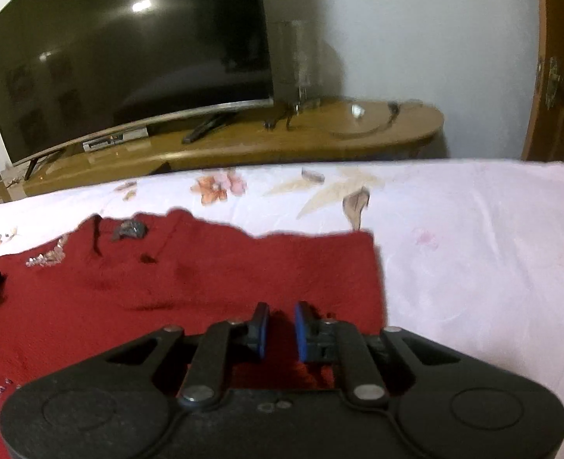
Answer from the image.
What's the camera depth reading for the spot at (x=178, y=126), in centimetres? 81.5 cm
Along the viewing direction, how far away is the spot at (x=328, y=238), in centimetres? 20.8 cm
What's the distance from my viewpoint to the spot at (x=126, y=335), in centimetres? 16.4 cm
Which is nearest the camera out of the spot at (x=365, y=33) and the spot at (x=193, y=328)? the spot at (x=193, y=328)
